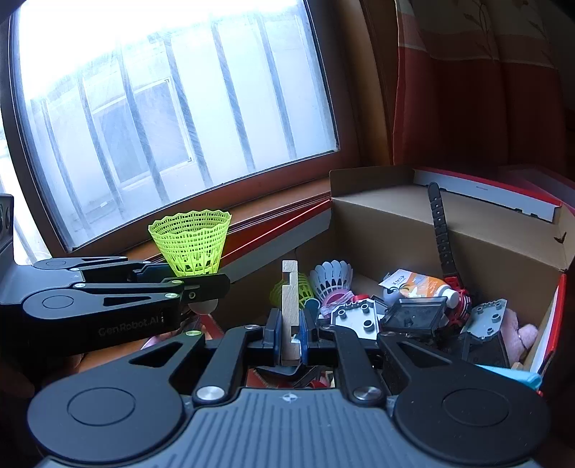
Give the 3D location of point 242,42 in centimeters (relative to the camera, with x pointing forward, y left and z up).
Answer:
(50.4, 12.1, 50.9)

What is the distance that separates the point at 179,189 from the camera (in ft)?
2.02

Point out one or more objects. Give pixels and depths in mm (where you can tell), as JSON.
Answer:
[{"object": "black watch strap", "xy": [444, 237], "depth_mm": 252}, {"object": "small orange-and-white bottle", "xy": [422, 284], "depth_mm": 280}, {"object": "barred window", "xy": [172, 126]}, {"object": "pale notched wooden block", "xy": [290, 302], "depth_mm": 146}, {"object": "white feather shuttlecock", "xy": [332, 275], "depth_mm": 353}]

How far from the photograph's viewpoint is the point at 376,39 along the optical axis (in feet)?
1.22

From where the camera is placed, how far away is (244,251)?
0.32 metres

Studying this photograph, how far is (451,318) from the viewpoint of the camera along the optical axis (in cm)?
22.3

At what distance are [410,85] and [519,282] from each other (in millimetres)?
386

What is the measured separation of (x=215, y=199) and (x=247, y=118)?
242 mm

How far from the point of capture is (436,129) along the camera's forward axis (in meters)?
0.47

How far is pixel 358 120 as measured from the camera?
0.53 metres

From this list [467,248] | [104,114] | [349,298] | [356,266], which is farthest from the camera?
[104,114]

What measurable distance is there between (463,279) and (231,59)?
0.65 metres

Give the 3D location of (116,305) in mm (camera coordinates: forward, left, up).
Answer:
(104, 82, -26)

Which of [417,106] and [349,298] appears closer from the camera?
[349,298]

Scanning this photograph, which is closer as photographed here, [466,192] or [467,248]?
[467,248]

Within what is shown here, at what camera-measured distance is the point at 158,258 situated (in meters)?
0.42

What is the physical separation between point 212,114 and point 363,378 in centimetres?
65.5

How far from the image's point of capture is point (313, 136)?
67.4 centimetres
